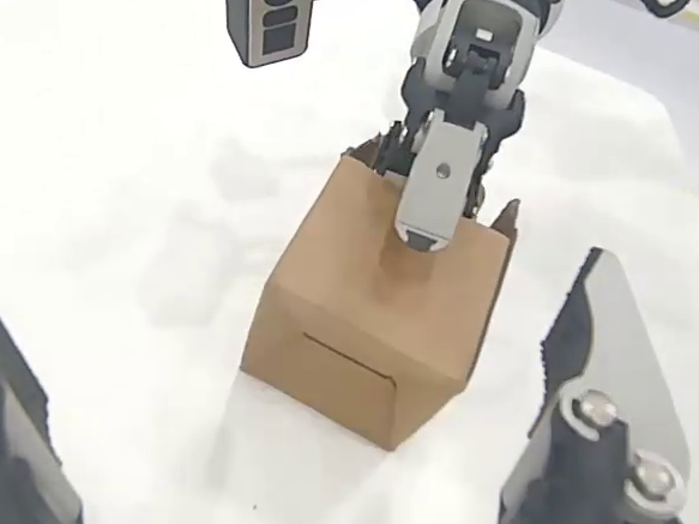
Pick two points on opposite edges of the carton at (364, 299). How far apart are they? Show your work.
True size ≈ 8.3 cm
Opposite edges: (281, 258), (477, 356)
Size in pixels = √((477 - 281)² + (356 - 258)²) = 219 px
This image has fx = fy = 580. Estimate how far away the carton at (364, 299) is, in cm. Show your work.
Distance from the camera = focal length · true size / size in pixels = 580 · 8.3 / 219 = 22.0 cm
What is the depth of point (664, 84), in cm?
206.5
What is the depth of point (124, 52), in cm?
42.3
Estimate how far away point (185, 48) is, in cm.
44.6
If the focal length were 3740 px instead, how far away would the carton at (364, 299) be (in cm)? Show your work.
Distance from the camera = focal length · true size / size in pixels = 3740 · 8.3 / 219 = 141.7 cm
